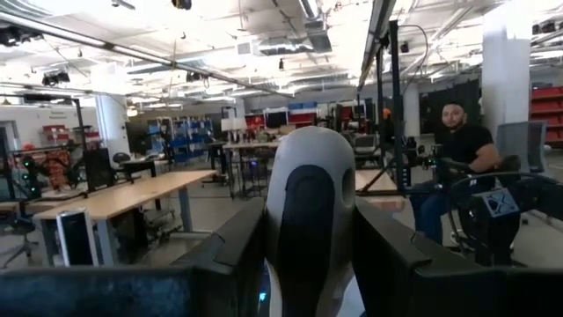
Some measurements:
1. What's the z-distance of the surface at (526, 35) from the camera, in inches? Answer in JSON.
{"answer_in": 171.5}
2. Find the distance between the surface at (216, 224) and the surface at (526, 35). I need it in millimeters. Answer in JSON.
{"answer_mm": 5517}
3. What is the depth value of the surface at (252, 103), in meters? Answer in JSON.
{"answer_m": 5.960}
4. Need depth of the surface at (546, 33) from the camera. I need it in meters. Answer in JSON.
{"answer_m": 4.964}
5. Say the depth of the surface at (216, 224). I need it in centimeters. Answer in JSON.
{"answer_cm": 413.2}
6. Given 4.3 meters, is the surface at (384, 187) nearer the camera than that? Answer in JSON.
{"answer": true}
